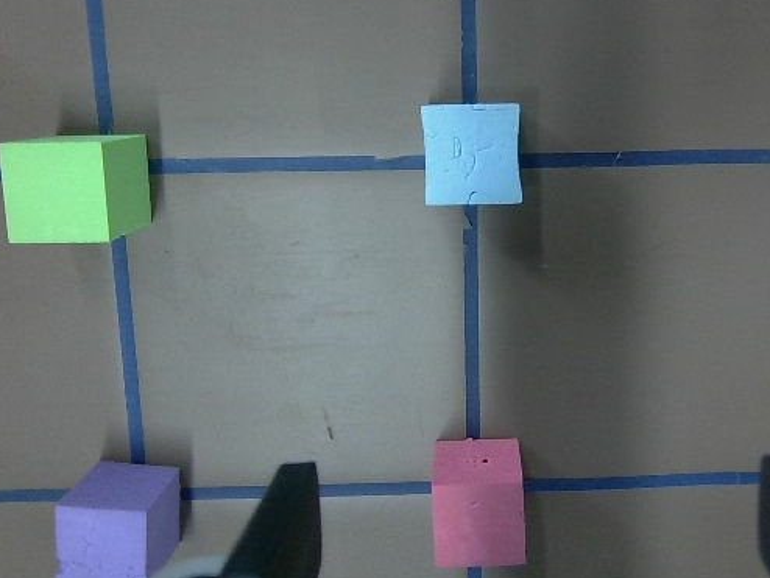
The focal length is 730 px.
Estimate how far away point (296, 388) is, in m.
0.529
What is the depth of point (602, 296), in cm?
51.9
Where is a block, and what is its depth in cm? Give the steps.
Pixel: (74, 189)
Endpoints: (72, 135), (79, 242)
Apparent span = sqrt((79 - 72)**2 + (242 - 135)**2) = 107 px
Actual span ~ 6.4 cm
Depth = focal length * actual span / apparent span = 730 * 6.4 / 107 = 43.7 cm
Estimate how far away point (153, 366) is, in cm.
52.3
